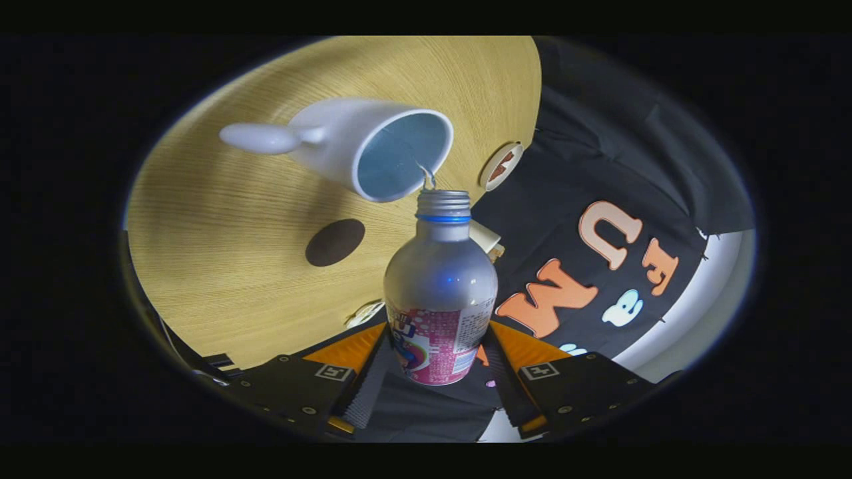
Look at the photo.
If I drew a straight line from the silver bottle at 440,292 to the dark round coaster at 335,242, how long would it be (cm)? About 23.5 centimeters, straight-line.
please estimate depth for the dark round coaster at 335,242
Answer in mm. Its depth is about 285 millimeters.
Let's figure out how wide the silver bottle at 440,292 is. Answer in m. Probably around 0.062 meters.
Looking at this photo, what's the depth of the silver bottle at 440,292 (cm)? Roughly 10.0 centimeters.
